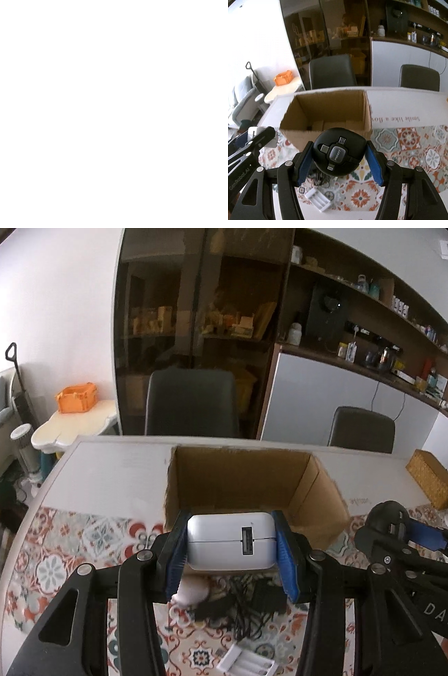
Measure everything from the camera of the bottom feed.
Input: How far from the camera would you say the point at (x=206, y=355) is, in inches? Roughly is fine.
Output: 42 inches.
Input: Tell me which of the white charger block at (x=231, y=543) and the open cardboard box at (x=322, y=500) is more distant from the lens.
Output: The open cardboard box.
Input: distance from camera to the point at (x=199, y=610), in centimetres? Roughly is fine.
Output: 23 centimetres.
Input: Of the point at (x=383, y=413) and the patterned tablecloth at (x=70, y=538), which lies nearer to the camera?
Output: The patterned tablecloth at (x=70, y=538).
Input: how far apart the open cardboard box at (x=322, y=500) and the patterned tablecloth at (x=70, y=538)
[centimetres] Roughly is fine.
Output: 46 centimetres.
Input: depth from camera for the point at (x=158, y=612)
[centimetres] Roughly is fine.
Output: 24 centimetres.
